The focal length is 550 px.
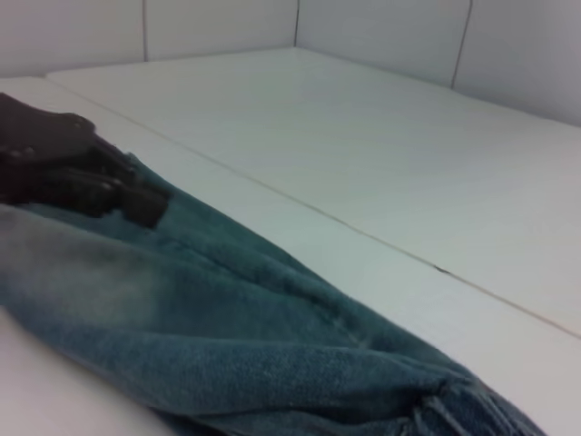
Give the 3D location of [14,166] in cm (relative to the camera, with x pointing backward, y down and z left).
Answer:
(-29.8, -2.8, 15.1)

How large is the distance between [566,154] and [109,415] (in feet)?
2.311

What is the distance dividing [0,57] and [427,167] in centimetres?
62.4

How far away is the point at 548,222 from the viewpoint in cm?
56.5

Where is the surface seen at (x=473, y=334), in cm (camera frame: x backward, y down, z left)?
(-38.4, 8.0, -12.3)

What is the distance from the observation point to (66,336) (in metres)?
0.327

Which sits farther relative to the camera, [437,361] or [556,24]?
[556,24]

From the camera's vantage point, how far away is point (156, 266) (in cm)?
37.7

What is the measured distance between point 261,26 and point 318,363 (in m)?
0.963

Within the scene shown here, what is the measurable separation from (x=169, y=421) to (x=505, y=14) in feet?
2.953

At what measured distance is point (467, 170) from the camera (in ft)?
2.216

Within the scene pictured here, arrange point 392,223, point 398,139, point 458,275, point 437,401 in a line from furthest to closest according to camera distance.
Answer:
1. point 398,139
2. point 392,223
3. point 458,275
4. point 437,401

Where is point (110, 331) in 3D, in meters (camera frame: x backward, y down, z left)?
(-0.327, 0.066, 0.110)

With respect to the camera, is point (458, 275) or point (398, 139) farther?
point (398, 139)

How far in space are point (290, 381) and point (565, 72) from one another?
831 mm

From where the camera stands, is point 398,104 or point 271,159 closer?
point 271,159

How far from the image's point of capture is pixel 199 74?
0.956 metres

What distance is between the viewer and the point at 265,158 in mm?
642

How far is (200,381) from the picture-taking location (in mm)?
291

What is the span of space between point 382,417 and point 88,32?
80.3cm

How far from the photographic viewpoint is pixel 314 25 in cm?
116.7

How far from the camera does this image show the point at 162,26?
96.7cm

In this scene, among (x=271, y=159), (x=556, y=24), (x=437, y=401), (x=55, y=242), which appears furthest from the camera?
(x=556, y=24)
